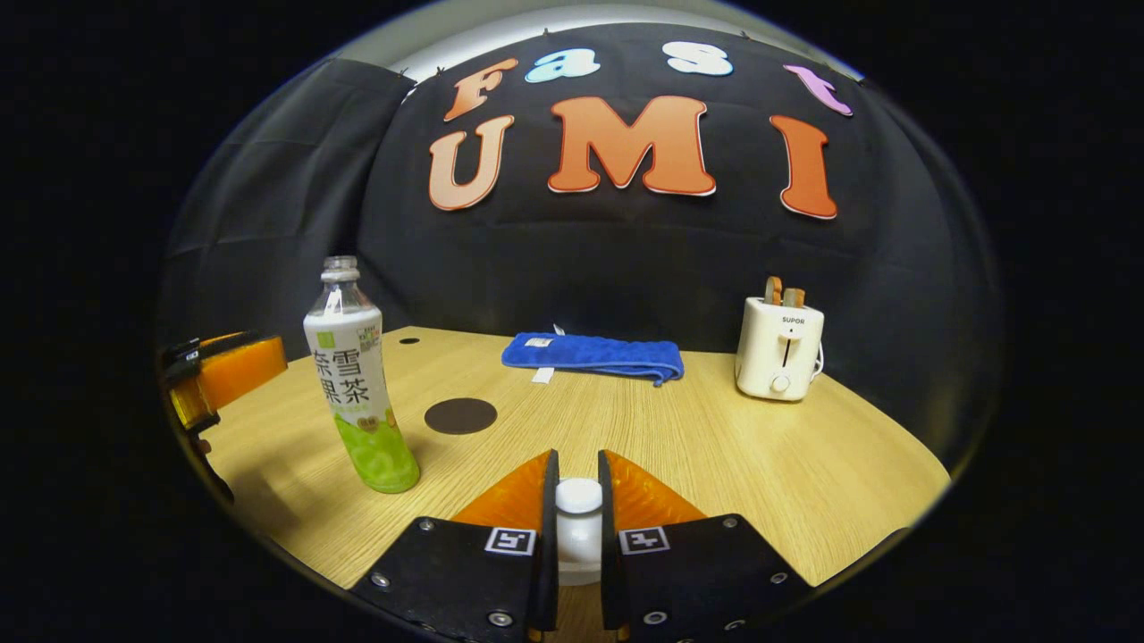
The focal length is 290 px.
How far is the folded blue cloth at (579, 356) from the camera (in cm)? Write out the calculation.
Actual size: about 34.4 cm
Opposite edges: (504, 350), (683, 365)
Size in the image = sqrt((683 - 504)^2 + (365 - 350)^2) = 180 px
Depth = focal length * actual size / size in the image = 290 * 34.4 / 180 = 55.4 cm
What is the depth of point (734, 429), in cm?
28.5
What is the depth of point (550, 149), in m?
0.538
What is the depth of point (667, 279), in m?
0.564
